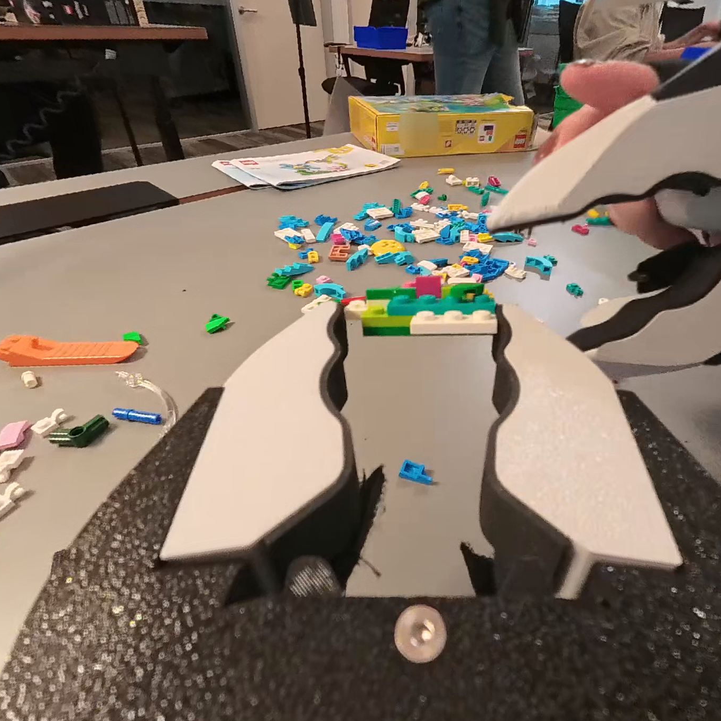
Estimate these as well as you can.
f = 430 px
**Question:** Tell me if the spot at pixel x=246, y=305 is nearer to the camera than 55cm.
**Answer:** Yep.

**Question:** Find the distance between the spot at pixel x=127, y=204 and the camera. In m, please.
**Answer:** About 0.491m from the camera.

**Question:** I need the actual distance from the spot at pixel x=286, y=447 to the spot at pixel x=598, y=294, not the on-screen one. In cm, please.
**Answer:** Looks like 31.9cm.

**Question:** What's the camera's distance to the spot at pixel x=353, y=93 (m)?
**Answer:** The camera is 2.616m from the spot at pixel x=353, y=93.

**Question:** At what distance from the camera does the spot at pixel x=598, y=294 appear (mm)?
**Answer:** The camera is 316mm from the spot at pixel x=598, y=294.

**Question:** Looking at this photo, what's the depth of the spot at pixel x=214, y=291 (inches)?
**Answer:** The depth is 13.4in.

